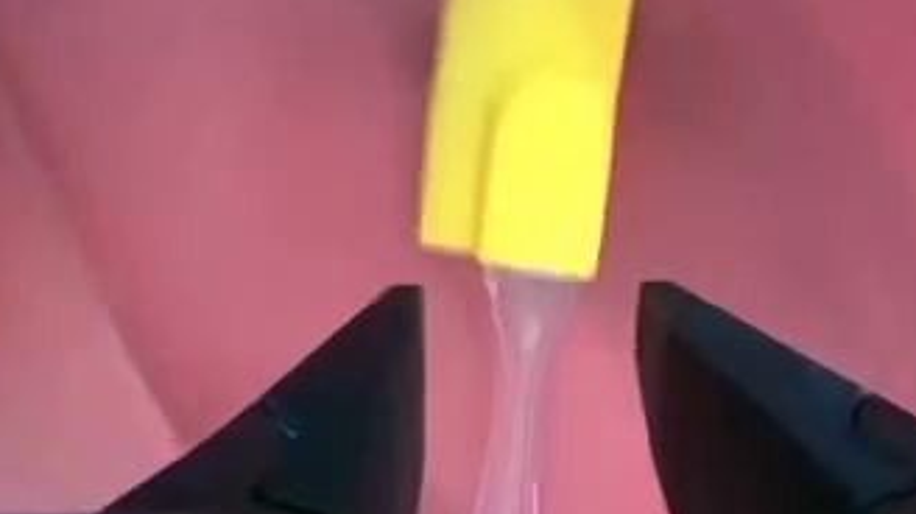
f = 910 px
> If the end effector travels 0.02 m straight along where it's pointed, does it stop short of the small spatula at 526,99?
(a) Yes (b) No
(a) Yes
